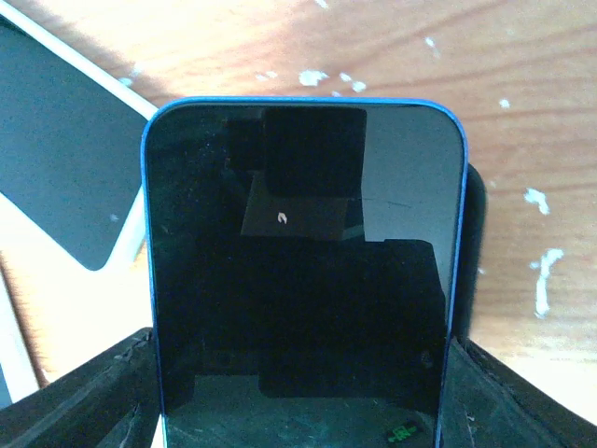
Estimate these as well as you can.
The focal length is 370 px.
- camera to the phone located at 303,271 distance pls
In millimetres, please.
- Its depth is about 84 millimeters.
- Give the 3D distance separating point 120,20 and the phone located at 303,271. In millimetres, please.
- It's about 135 millimeters.
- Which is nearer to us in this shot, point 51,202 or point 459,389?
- Point 459,389 sits closer.
